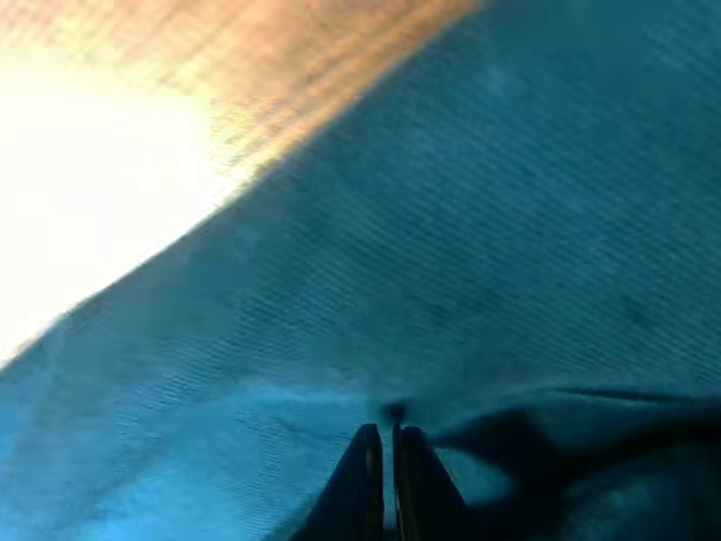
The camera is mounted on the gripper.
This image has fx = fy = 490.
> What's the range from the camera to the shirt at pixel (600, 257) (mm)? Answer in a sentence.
In camera coordinates, the shirt at pixel (600, 257) has a depth of 83 millimetres.
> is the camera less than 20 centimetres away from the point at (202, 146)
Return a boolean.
true
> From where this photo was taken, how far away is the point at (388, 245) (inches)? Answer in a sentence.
The point at (388, 245) lies at roughly 3.6 inches from the camera.
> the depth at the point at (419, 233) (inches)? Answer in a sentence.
The point at (419, 233) has a depth from the camera of 3.5 inches.
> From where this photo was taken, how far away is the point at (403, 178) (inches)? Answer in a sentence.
The point at (403, 178) appears at a camera distance of 3.5 inches.
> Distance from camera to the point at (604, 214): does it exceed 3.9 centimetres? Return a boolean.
true
